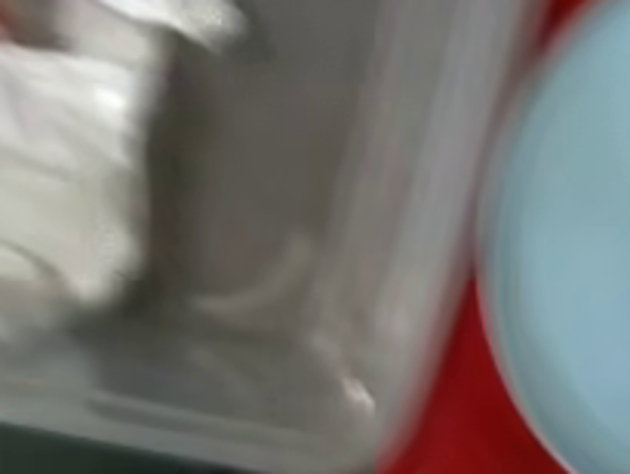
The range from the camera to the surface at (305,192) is 302 mm.
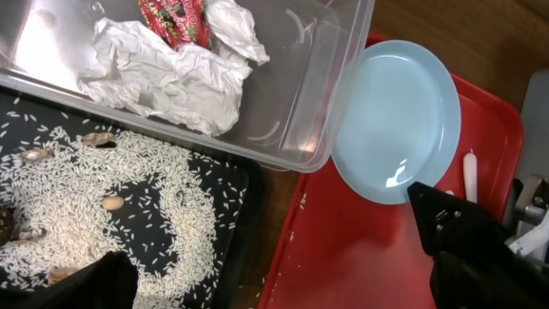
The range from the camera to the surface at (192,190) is 313 mm.
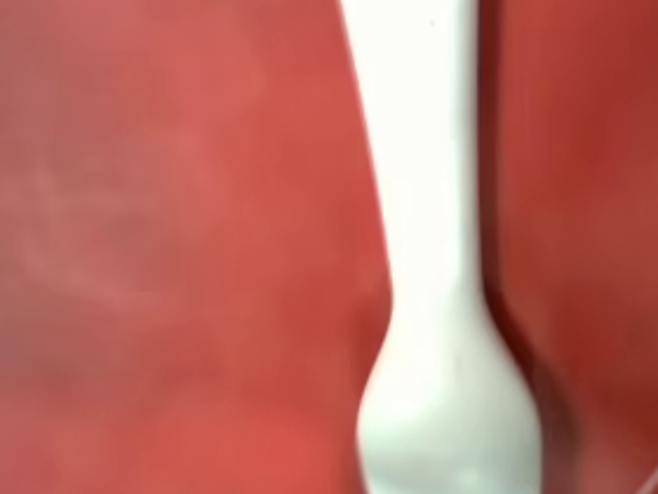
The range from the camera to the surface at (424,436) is 108 mm.
